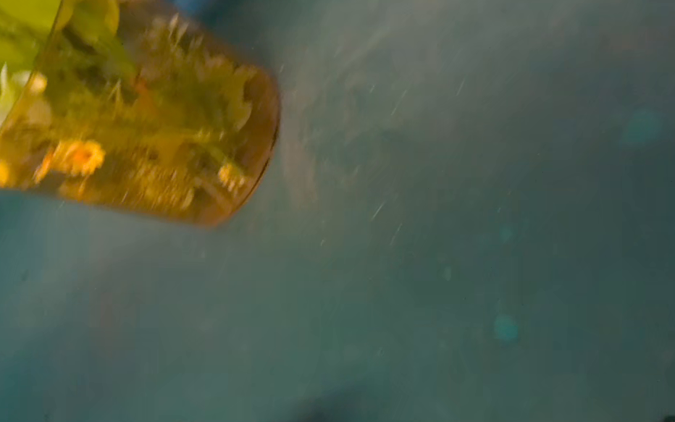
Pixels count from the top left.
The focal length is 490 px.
The spot at (558, 348) has a depth from the camera of 22.9 cm.
In this image, the depth of the spot at (85, 190) is roughly 36.1 cm.
Of the spot at (456, 372) and the spot at (80, 79), the one in front from the camera's view is the spot at (456, 372).
